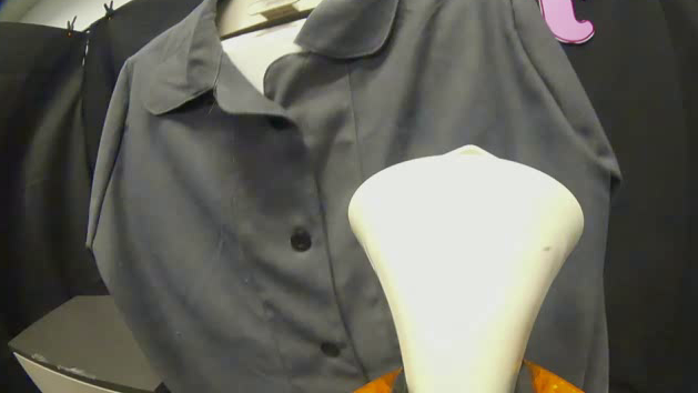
[INFO] the cream garment steamer at 463,273 camera range: 12.5 centimetres
[INFO] the surface at 635,194 or the surface at 274,368 nearer camera: the surface at 274,368
[INFO] distance from the dark grey short-sleeved shirt at 263,184 to the cream garment steamer at 463,273: 18.2 centimetres
[INFO] point-to-point distance the surface at 300,155–the surface at 267,34: 12.8 centimetres
[INFO] the dark grey short-sleeved shirt at 263,184 distance to camera: 26.7 centimetres
[INFO] distance camera to the surface at 590,141: 19.9 centimetres
[INFO] the surface at 173,285 range from camera: 29.2 centimetres
[INFO] the surface at 362,101 depth value: 25.3 centimetres
